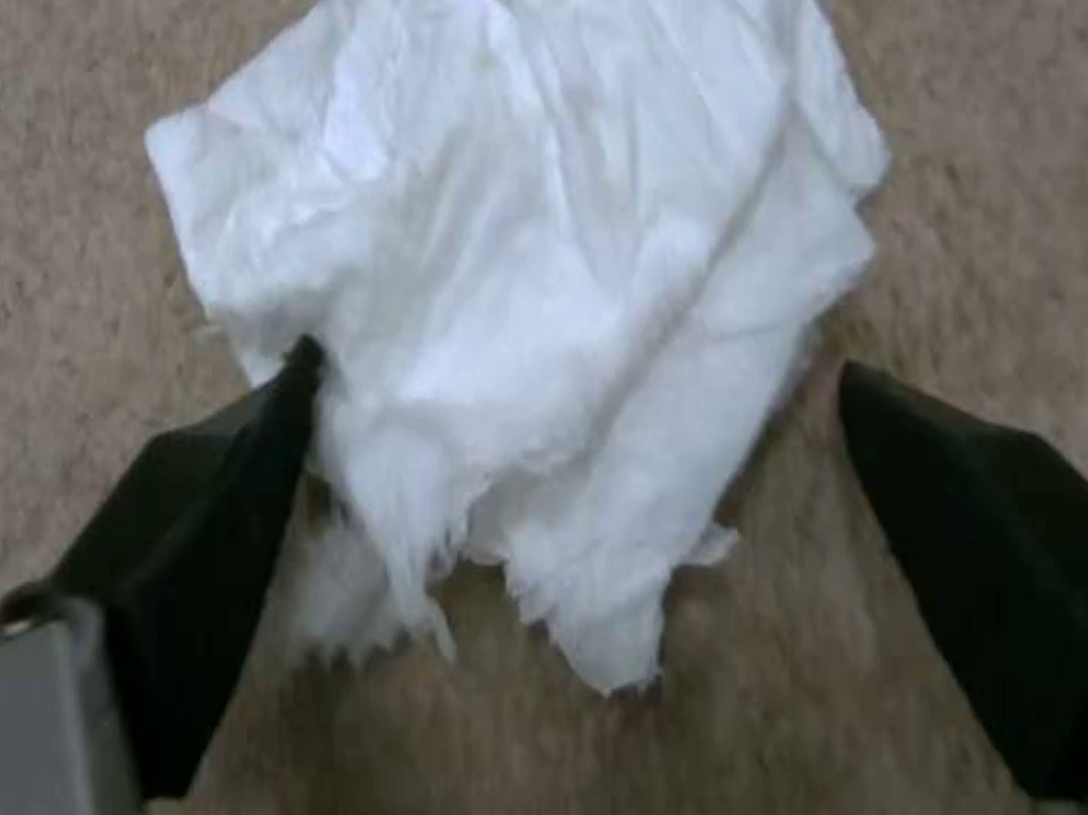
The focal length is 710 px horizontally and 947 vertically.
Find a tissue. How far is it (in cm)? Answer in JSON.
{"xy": [527, 278], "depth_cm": 12.1}
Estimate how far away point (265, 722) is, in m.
0.127
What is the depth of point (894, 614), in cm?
12.4
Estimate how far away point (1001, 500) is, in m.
0.089
